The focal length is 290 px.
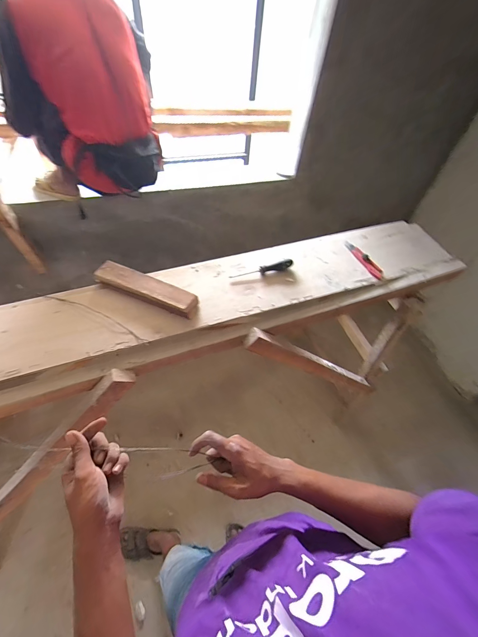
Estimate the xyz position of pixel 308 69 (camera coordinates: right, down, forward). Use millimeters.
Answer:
(251, -905, 1037)

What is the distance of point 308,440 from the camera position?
1514mm

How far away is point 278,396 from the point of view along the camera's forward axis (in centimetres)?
151.2

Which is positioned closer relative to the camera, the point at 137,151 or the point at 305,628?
the point at 305,628

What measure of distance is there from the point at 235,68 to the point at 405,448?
2190 mm

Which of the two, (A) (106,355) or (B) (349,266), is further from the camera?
(B) (349,266)

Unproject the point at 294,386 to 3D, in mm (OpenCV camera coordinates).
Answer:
(295, 359, 1507)

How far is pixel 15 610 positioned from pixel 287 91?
88.74 inches

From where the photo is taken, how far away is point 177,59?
134.9cm

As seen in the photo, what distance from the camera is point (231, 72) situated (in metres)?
1.326

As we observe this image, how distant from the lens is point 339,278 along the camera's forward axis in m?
0.846

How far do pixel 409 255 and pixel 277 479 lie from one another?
2.929 ft

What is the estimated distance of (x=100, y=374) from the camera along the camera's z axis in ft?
2.128

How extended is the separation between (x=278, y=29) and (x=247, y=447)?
1485mm

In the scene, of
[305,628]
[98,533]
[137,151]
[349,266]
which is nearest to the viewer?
[305,628]

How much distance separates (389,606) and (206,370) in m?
1.301

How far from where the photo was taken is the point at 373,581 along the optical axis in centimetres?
25.2

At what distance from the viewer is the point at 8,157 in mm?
1174

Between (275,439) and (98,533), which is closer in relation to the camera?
(98,533)

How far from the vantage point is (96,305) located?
71.3 centimetres

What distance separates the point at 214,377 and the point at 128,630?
1.173m

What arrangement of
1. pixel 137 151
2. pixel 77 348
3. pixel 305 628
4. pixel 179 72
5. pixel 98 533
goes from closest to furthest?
pixel 305 628 → pixel 98 533 → pixel 77 348 → pixel 137 151 → pixel 179 72

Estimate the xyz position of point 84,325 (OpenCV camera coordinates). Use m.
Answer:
(-0.369, 0.016, 0.684)
